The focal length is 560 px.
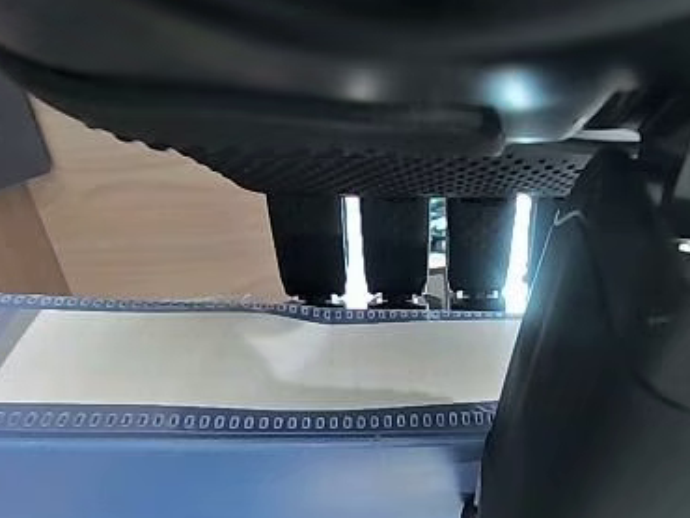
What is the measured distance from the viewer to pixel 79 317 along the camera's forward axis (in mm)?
129

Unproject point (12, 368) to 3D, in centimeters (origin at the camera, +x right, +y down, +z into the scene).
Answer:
(-6.0, 2.0, 11.6)

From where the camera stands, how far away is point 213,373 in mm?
112

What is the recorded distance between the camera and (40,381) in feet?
0.371

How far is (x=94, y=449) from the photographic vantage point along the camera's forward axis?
0.334 feet

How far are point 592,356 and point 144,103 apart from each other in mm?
50

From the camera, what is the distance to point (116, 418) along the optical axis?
0.341ft

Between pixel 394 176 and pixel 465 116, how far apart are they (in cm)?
4.9

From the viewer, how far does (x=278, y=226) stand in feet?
0.424

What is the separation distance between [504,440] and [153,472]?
0.207 ft

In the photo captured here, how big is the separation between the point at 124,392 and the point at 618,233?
0.091 m

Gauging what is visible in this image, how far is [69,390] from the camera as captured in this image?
11.1cm

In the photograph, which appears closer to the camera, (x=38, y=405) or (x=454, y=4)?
(x=454, y=4)

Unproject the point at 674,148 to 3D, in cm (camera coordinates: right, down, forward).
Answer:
(3.2, -1.1, 5.1)

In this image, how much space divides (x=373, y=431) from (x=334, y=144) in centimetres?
5.3

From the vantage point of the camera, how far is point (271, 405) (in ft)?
0.340

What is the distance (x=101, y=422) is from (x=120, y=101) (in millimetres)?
63

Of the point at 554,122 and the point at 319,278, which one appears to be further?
the point at 319,278

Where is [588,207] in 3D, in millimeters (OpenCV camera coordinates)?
(26, -6, 58)

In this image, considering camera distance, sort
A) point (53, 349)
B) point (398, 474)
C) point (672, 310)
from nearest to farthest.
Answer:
1. point (672, 310)
2. point (398, 474)
3. point (53, 349)

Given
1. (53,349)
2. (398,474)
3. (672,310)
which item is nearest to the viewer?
(672,310)

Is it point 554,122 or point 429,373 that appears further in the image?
point 429,373

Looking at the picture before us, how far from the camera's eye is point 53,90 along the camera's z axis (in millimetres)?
62
